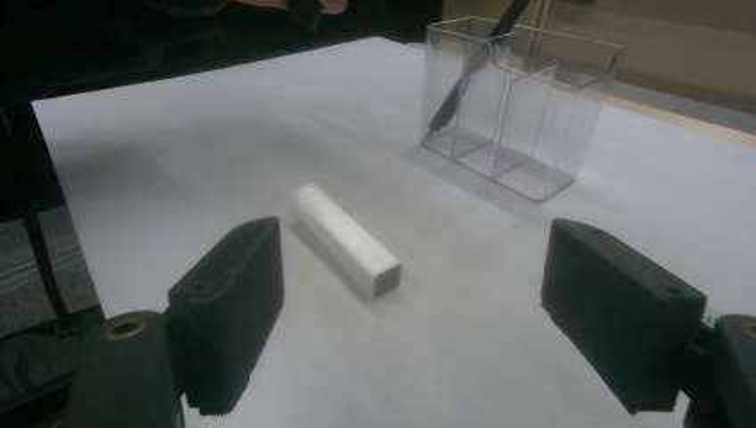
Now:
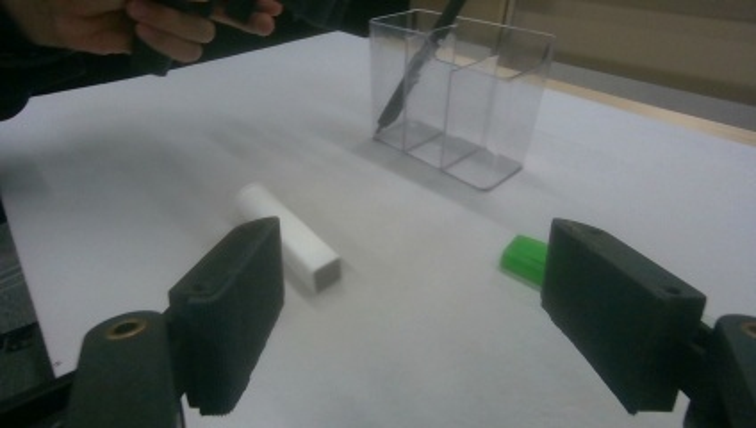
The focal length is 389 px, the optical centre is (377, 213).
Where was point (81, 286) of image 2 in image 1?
[141, 278]
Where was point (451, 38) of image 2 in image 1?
[508, 46]
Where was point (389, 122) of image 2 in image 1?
[439, 128]
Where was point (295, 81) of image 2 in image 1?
[337, 84]
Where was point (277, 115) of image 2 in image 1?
[322, 117]
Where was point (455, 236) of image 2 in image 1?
[510, 247]
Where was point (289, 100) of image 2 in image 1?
[333, 103]
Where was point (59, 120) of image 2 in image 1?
[113, 115]
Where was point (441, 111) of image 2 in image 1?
[496, 120]
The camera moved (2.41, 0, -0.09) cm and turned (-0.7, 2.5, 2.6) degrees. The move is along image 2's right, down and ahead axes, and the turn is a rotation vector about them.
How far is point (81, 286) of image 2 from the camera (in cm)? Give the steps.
Match in image 1: (141, 278)
Lens distortion: small
Without the rotation = (141, 278) rotated by (0.7, -2.5, -2.6) degrees = (121, 286)
Disparity in x = 121 - 81 = 40 px
Pixels from centre = 121 - 377 = -256 px
Depth = (focal length × move right - pixels from centre × move ahead) / disparity = (389 × 2.41 - (-256) × (-0.09)) / 40 = (937.49 - 23.04) / 40 = 914.45 / 40 = 22.9 cm
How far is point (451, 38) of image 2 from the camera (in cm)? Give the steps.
Match in image 1: (508, 46)
Lens distortion: small
Without the rotation = (508, 46) rotated by (0.7, -2.5, -2.6) degrees = (482, 37)
Disparity in x = 482 - 451 = 31 px
Pixels from centre = 482 - 377 = 105 px
Depth = (focal length × move right - pixels from centre × move ahead) / disparity = (389 × 2.41 - 105 × (-0.09)) / 31 = (937.49 - (-9.45)) / 31 = 946.94 / 31 = 30.5 cm
